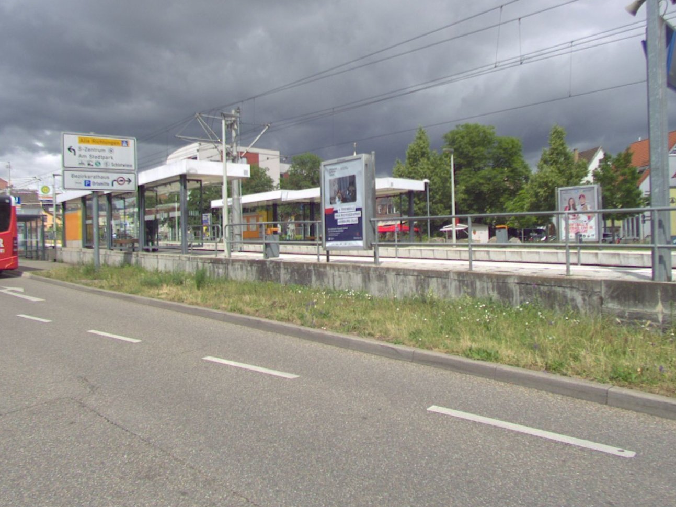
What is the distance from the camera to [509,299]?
25.8ft

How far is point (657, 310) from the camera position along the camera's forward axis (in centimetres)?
646

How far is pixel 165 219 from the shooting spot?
17371 mm

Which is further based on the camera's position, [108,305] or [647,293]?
[108,305]

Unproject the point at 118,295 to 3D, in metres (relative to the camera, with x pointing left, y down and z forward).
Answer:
(5.49, 1.01, 13.02)

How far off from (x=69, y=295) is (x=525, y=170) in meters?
52.0

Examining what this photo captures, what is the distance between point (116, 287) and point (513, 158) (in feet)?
176

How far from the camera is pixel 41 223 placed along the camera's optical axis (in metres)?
28.6

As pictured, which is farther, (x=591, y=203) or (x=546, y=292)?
(x=591, y=203)

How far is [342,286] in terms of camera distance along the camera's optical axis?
10660 mm

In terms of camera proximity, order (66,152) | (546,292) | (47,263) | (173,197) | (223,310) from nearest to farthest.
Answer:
(546,292)
(223,310)
(66,152)
(173,197)
(47,263)

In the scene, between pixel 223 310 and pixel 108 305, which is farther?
pixel 108 305

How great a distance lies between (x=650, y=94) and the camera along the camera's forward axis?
663 cm

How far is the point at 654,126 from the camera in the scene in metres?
6.56

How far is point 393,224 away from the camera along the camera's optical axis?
9731 mm

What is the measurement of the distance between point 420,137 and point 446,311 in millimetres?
27223

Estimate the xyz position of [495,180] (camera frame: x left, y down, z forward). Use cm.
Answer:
(-1777, -805, 5878)

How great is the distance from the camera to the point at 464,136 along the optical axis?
190 feet

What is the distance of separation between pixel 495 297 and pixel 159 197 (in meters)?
14.5

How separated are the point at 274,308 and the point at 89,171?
11.9 meters

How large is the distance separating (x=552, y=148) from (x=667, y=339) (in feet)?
74.6

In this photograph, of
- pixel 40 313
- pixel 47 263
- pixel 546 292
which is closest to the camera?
pixel 546 292

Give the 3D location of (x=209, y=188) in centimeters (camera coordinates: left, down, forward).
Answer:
(469, -232, 1886)
